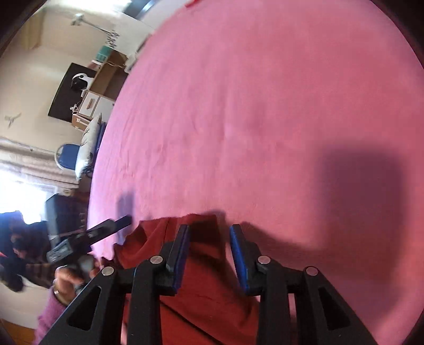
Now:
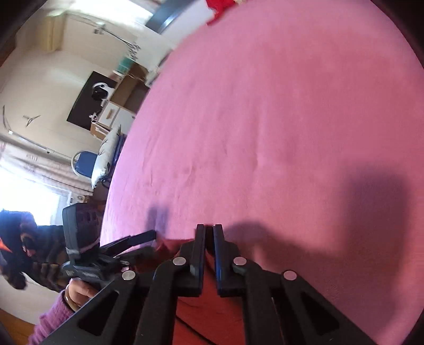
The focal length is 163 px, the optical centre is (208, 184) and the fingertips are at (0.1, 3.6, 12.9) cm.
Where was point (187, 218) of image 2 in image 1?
[159, 197]
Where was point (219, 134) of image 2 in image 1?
[189, 110]
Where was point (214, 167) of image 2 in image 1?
[184, 143]
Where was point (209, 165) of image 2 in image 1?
[179, 142]
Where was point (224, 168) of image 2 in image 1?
[193, 142]
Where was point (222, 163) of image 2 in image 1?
[191, 137]
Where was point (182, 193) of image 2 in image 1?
[155, 172]
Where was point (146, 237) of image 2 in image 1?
[123, 223]
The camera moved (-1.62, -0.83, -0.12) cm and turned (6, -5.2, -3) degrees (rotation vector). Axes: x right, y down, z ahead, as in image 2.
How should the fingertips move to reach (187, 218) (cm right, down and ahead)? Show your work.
Same point in image 1: (159, 197)
Lens distortion: small
Without the rotation = (159, 197) rotated by (-6, 5.2, 3) degrees = (173, 212)
Shift in x = 173 - 187 = -14 px
Pixels from centre = 173 - 208 = -35 px
Depth = (focal length · move right - pixels from centre · move ahead) / shift = (163 · (-1.62) - (-35) · (-0.12)) / (-14) = (-264.06 - 4.2) / (-14) = -268.26 / (-14) = 19.2 cm
Right of the camera = (x - centre x) · depth / focal length = (187 - 208) · 19.2 / 163 = -2.5 cm
Down from the camera = (y - centre y) · depth / focal length = (218 - 184) · 19.2 / 163 = 4.0 cm
From the fingertips = (right, down, depth) - fingertips = (-2.5, 4.0, 19.2) - (0.1, 3.6, 12.9) = (-2.6, 0.4, 6.3) cm
Between the fingers? no
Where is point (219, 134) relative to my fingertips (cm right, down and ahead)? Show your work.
Same point in image 1: (189, 110)
Lens distortion: too large to triangulate
Depth ≈ 19.4 cm
Right of the camera = (x - centre x) · depth / focal length = (219 - 208) · 19.4 / 163 = 1.3 cm
Down from the camera = (y - centre y) · depth / focal length = (134 - 184) · 19.4 / 163 = -6.0 cm
From the fingertips = (right, down, depth) - fingertips = (1.3, -6.0, 19.4) - (0.1, 3.6, 12.9) = (1.2, -9.6, 6.5) cm
Between the fingers? no
